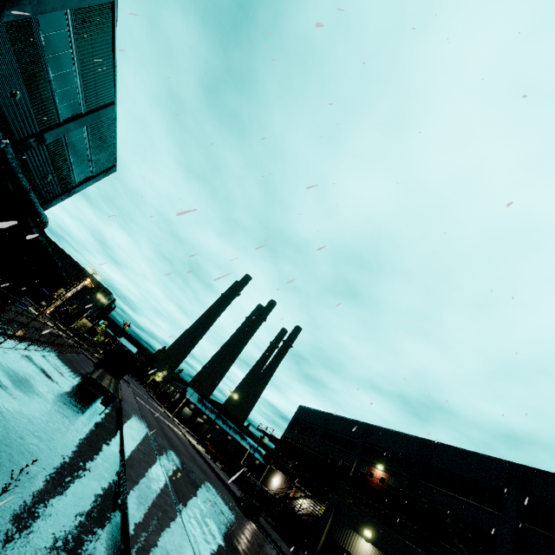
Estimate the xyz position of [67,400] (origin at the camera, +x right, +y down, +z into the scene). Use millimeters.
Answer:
(-11255, 6567, 14852)

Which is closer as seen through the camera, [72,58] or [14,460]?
[14,460]

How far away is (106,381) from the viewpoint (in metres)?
17.6

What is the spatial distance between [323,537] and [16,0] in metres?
36.0

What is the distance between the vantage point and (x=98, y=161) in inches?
981

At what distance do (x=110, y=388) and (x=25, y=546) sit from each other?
12.6 m

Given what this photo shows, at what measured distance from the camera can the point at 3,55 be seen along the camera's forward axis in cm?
1299

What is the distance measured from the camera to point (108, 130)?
2267 centimetres

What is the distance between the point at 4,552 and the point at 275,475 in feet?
149

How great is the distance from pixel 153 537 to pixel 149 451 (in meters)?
10.0

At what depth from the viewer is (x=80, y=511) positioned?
273 inches

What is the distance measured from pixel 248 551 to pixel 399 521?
64.1 feet

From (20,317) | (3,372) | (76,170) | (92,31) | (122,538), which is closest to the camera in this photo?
(122,538)

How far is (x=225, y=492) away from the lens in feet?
84.1

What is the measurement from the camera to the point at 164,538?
768cm

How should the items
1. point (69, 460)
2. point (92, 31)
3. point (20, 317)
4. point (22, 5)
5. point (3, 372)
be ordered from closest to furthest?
1. point (69, 460)
2. point (3, 372)
3. point (22, 5)
4. point (92, 31)
5. point (20, 317)

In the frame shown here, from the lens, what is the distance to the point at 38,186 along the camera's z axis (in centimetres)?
2159

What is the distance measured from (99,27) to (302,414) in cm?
5179

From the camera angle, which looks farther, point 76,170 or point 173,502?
point 76,170

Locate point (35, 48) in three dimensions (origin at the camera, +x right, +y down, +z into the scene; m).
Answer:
(-12.00, -11.35, 13.73)

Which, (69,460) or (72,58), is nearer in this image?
(69,460)

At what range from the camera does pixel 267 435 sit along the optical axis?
44.8 metres

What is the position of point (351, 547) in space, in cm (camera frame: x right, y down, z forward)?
(524, 1907, 1959)
